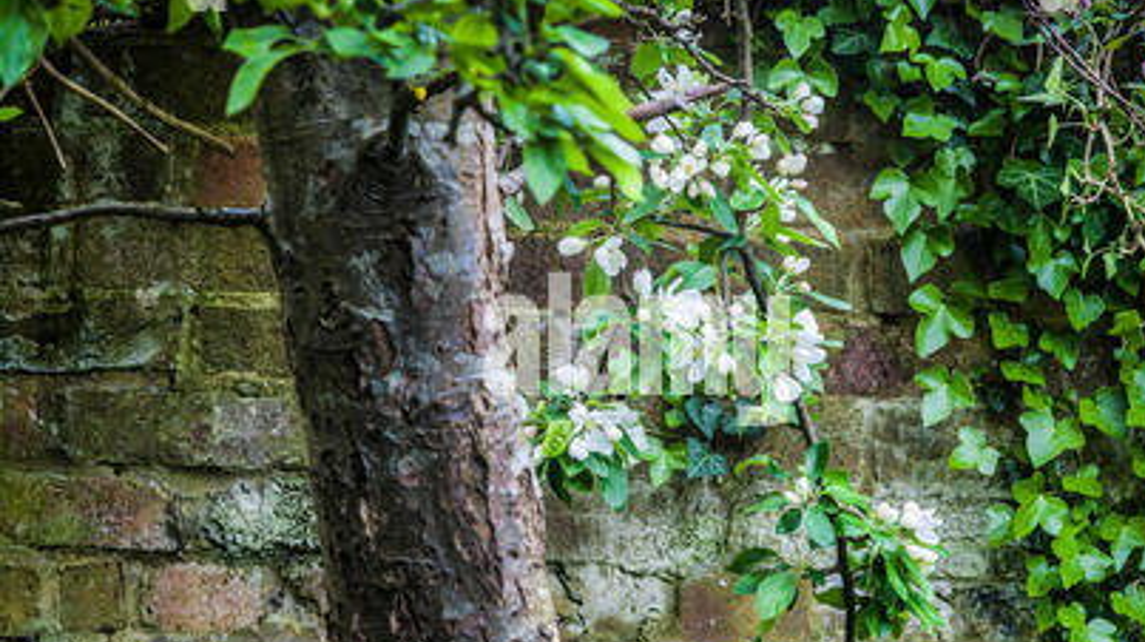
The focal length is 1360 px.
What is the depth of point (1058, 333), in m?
1.16
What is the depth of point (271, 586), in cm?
115.1
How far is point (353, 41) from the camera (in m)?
0.67
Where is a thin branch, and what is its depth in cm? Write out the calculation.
Position in the image: (149, 103)
Edge pixels: (72, 46), (231, 154)
Size in pixels = √((231 − 72)² + (154 − 46)²) = 192 px
Real size ≈ 15.6 cm
Distance from the camera = focal length × real size ÷ size in pixels = 1360 × 15.6 ÷ 192 = 110.5 cm
